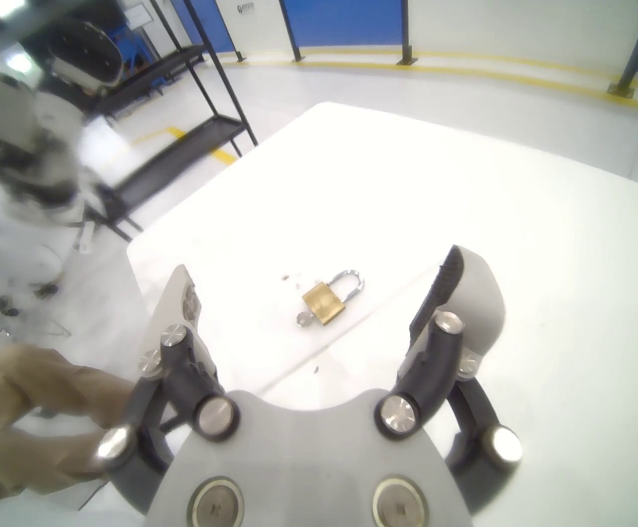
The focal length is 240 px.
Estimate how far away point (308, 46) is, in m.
2.599
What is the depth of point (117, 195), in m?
1.004
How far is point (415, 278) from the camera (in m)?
0.281
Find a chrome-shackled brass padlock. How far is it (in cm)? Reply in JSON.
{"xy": [324, 304], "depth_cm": 28.7}
